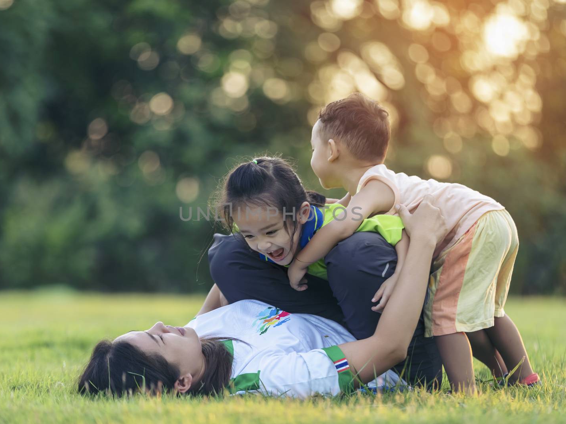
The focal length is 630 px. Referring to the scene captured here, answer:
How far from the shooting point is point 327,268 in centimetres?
260

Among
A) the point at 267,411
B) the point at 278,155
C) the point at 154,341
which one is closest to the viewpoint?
the point at 267,411

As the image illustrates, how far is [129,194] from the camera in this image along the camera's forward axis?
614 inches

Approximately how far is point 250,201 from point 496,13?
14.9m

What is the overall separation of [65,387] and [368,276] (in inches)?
55.9

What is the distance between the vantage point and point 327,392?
2369 mm

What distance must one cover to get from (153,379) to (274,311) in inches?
24.8

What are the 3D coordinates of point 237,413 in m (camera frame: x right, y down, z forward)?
(-0.15, 0.65, 2.01)

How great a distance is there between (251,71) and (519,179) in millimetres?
7378

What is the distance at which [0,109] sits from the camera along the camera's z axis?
45.0 feet

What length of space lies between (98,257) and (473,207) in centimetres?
1509

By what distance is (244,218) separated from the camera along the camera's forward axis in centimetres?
269

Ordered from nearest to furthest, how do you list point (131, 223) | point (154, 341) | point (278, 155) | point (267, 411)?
point (267, 411) < point (154, 341) < point (278, 155) < point (131, 223)

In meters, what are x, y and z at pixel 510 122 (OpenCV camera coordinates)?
(6.04, -2.38, 16.73)

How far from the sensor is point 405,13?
1632 centimetres

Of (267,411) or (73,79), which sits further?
(73,79)

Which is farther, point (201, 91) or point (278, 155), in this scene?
point (201, 91)

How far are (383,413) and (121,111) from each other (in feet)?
50.3

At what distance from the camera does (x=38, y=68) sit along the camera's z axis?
49.2 feet

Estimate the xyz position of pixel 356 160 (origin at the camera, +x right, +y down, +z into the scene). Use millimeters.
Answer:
(354, -247, 3022)

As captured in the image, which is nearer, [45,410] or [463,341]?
[45,410]

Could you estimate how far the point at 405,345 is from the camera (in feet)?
8.03

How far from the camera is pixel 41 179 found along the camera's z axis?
17.1 meters
